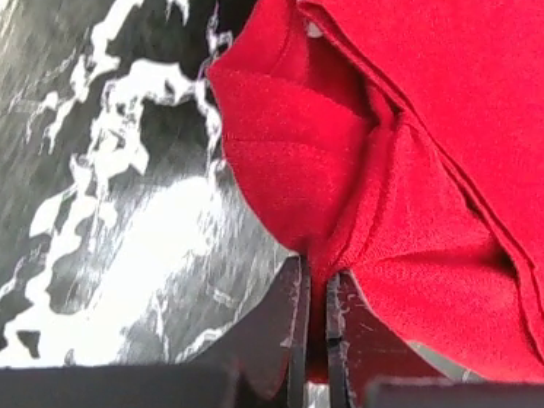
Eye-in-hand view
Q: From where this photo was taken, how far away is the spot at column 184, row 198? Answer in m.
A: 0.245 metres
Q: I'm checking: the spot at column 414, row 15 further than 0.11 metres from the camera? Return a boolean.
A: true
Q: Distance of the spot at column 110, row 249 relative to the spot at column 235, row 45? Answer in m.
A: 0.098 metres
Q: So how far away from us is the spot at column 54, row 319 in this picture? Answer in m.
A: 0.244 metres
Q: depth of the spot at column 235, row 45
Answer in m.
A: 0.222 metres
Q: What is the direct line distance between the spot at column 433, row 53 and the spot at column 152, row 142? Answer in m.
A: 0.128 metres
